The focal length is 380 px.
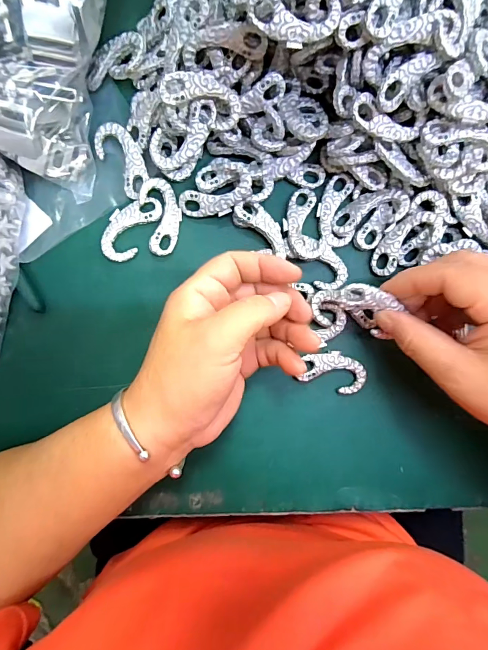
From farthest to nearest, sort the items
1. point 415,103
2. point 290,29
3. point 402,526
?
point 402,526
point 415,103
point 290,29

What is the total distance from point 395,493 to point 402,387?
0.074 m

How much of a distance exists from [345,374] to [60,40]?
0.255 meters

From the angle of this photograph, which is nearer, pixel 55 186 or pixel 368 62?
pixel 368 62

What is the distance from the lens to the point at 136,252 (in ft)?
0.841

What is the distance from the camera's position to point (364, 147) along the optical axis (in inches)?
10.05

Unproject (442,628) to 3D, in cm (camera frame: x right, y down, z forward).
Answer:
(9.5, 14.5, 18.6)

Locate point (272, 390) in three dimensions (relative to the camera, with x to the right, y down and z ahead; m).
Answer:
(0.019, 0.046, 0.266)

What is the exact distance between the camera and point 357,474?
0.271 m

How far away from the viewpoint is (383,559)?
8.49 inches

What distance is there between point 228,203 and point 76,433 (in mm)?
167

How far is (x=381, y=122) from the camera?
0.238 metres

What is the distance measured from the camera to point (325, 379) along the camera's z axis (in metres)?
0.269

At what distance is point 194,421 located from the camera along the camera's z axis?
7.52 inches

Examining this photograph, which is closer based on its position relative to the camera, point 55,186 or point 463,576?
point 463,576

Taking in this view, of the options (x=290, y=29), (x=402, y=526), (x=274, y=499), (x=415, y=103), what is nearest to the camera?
(x=290, y=29)

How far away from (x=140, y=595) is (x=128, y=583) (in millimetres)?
13

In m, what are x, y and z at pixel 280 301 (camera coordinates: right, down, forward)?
(0.019, -0.013, 0.210)

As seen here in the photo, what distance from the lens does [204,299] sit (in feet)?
0.680

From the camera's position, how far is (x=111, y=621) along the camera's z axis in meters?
0.173

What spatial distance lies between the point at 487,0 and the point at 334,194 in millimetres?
126

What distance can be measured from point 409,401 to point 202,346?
0.567 ft

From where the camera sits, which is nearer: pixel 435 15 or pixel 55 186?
pixel 435 15
